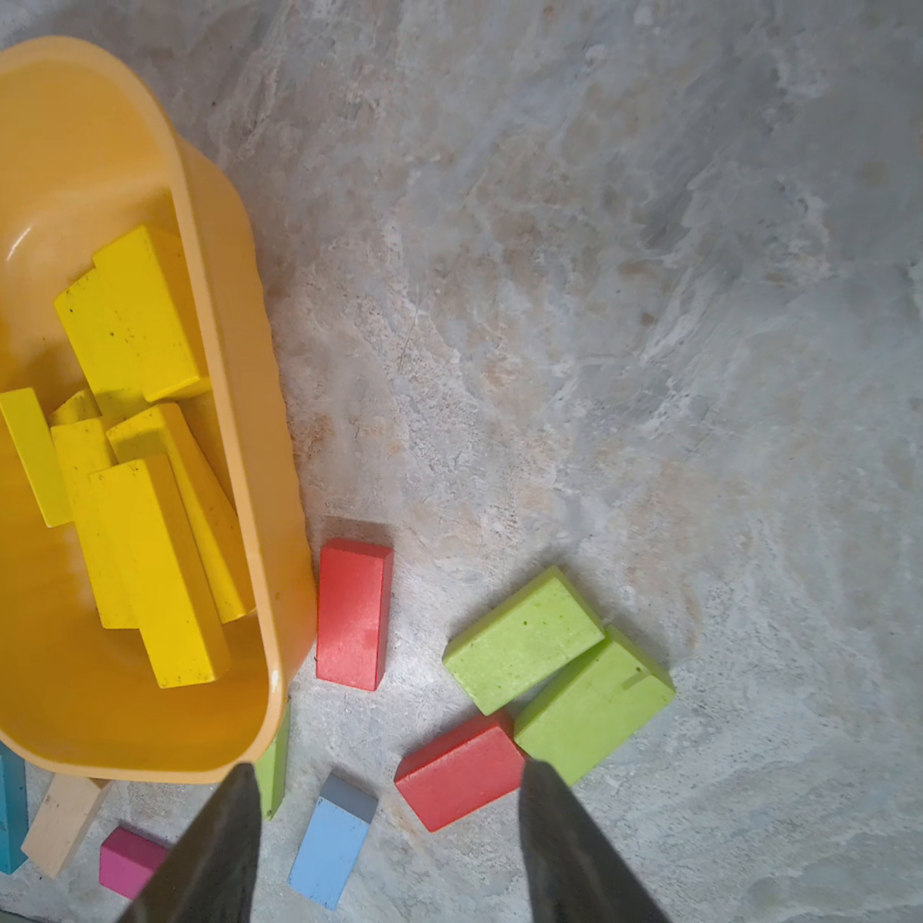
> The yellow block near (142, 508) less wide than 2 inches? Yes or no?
yes
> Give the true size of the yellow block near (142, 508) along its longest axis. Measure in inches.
3.5
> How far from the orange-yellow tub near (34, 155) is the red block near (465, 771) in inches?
11.8
